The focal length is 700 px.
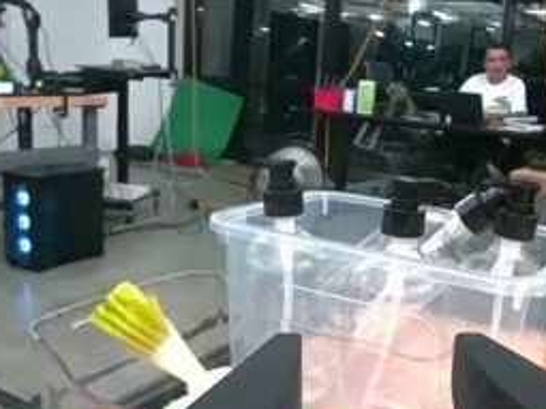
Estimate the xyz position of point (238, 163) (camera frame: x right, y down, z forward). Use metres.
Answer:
(-0.265, -0.322, 5.675)

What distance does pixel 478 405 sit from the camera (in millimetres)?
90

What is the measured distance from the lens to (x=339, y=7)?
16.847 ft

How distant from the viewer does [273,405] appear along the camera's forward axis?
0.078 m

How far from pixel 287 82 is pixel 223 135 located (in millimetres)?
644

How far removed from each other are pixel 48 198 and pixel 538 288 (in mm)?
3390

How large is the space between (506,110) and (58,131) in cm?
269.1

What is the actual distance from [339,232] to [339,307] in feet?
0.482

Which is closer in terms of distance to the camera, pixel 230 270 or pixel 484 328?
pixel 484 328

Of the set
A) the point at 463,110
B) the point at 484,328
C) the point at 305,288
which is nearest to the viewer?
the point at 484,328

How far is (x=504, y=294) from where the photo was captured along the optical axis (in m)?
0.395

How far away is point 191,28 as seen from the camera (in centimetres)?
577.5

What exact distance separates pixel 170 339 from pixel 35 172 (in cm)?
333.1

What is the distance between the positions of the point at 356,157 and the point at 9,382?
2.577 m

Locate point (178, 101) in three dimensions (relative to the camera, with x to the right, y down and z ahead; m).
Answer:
(-0.705, -0.775, 5.401)

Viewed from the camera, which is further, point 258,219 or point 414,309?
point 258,219

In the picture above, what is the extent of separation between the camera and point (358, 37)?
200.16 inches

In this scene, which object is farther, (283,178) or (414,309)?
(283,178)

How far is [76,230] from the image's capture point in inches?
144.96

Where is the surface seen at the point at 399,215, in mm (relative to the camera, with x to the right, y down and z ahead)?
(86, 8, 467)

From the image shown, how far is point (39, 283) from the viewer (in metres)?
3.443

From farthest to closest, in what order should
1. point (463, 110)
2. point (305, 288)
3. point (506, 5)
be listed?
point (506, 5)
point (463, 110)
point (305, 288)

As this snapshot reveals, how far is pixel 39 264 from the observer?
364.6 cm
